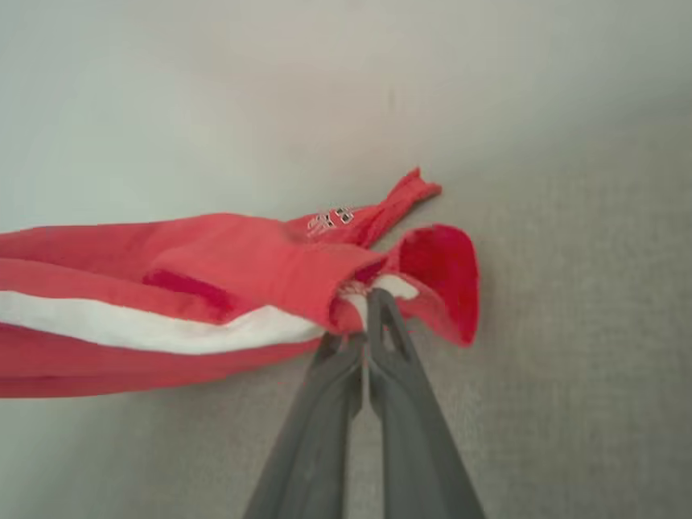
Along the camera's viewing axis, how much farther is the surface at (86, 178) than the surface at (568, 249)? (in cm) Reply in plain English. The surface at (86, 178) sits deeper in the scene than the surface at (568, 249), by 28.7cm.
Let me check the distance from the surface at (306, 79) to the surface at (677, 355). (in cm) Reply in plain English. The estimated distance from the surface at (677, 355) to the surface at (306, 79) is 29.5cm.
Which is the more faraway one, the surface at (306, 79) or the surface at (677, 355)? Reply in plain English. Depth comparison of the surface at (306, 79) and the surface at (677, 355): the farther is the surface at (306, 79).
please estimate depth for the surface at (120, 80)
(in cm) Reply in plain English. The distance from the camera to the surface at (120, 80) is 35.7cm.
